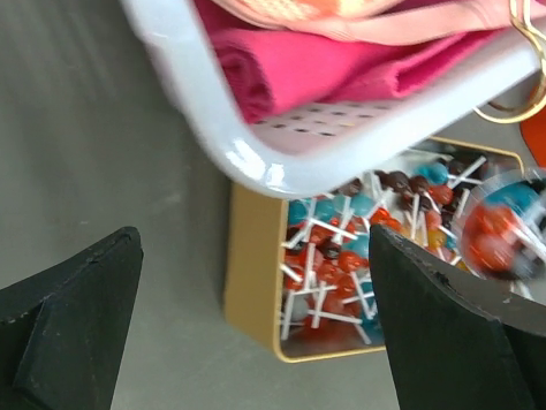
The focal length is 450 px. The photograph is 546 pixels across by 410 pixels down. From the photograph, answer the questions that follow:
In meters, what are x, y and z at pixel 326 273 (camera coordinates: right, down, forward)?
(0.031, 0.039, 0.266)

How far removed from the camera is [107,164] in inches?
8.25

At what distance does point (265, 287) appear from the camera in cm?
22.2

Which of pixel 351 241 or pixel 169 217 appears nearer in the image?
pixel 169 217

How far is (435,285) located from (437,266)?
0.013m

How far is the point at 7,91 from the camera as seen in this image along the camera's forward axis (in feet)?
0.606

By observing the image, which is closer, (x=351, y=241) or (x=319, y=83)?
(x=319, y=83)

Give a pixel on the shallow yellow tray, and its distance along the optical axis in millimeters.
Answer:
(251,259), 230 millimeters

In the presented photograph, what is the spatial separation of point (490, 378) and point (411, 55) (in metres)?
0.160

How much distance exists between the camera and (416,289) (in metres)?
0.107

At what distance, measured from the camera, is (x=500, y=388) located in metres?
0.072

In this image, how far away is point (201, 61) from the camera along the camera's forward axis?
12.4 centimetres

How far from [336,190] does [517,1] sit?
0.429 ft

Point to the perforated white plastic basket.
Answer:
(175,53)

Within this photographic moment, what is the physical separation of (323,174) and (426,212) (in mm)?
184

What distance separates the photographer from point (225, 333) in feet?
0.813

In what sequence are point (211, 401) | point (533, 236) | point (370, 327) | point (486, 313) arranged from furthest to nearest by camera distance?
1. point (370, 327)
2. point (211, 401)
3. point (533, 236)
4. point (486, 313)

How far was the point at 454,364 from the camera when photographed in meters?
0.088

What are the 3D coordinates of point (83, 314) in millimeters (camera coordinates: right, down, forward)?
(-43, 25, 100)
